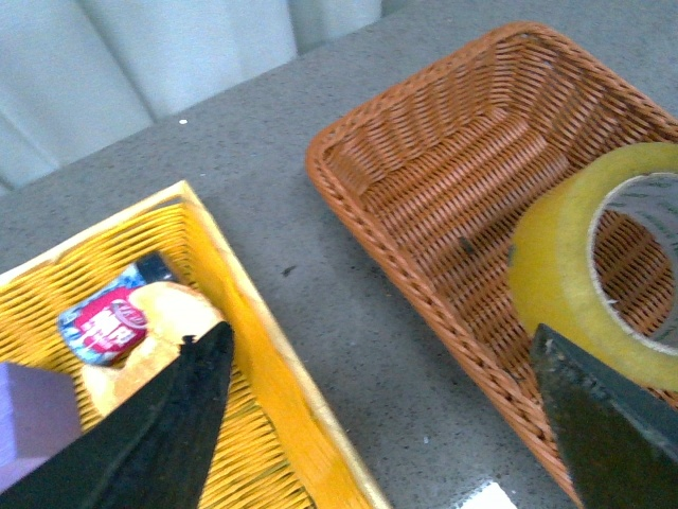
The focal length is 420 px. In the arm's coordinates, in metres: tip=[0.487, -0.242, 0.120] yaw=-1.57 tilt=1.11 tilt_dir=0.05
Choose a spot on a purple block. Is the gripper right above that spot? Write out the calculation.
Purple block: at (50, 423)
Going straight down, the gripper lands at: (377, 467)
Offset right in the image: about -0.199 m
Offset up in the image: about 0.017 m
Image right, in the arm's axes = (cos(yaw), sin(yaw)) = (cos(-1.57), sin(-1.57)) = (0.001, -1.000)
Image up, in the arm's axes = (-sin(yaw), cos(yaw)) = (1.000, 0.001)
Move = offset right * image right + offset up * image up = -0.199 * (0.001, -1.000) + 0.017 * (1.000, 0.001) = (0.017, 0.199) m
Goal = tip + move = (0.487, -0.242) + (0.017, 0.199) = (0.504, -0.043) m
Length of the move = sqrt(0.017^2 + 0.199^2) = 0.200 m
Lined up (within 0.02 m)? 0.200 >= 0.02, so no
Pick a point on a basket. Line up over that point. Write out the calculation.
Basket: at (431, 170)
Going straight down, the gripper lands at: (377, 467)
Offset right in the image: about 0.055 m
Offset up in the image: about 0.223 m
Image right, in the arm's axes = (cos(yaw), sin(yaw)) = (cos(-1.57), sin(-1.57)) = (0.001, -1.000)
Image up, in the arm's axes = (-sin(yaw), cos(yaw)) = (1.000, 0.001)
Move = offset right * image right + offset up * image up = 0.055 * (0.001, -1.000) + 0.223 * (1.000, 0.001) = (0.223, -0.055) m
Goal = tip + move = (0.487, -0.242) + (0.223, -0.055) = (0.710, -0.297) m
Length of the move = sqrt(0.223^2 + (-0.055)^2) = 0.230 m
Lined up to begin with (within 0.02 m)? 0.230 >= 0.02, so no
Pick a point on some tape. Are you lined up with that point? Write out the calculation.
Tape: at (556, 288)
Going straight down, the gripper lands at: (377, 467)
Offset right in the image: about 0.094 m
Offset up in the image: about 0.067 m
Image right, in the arm's axes = (cos(yaw), sin(yaw)) = (cos(-1.57), sin(-1.57)) = (0.001, -1.000)
Image up, in the arm's axes = (-sin(yaw), cos(yaw)) = (1.000, 0.001)
Move = offset right * image right + offset up * image up = 0.094 * (0.001, -1.000) + 0.067 * (1.000, 0.001) = (0.067, -0.094) m
Goal = tip + move = (0.487, -0.242) + (0.067, -0.094) = (0.554, -0.336) m
Length of the move = sqrt(0.067^2 + (-0.094)^2) = 0.115 m
Lined up (within 0.02 m)? 0.115 >= 0.02, so no
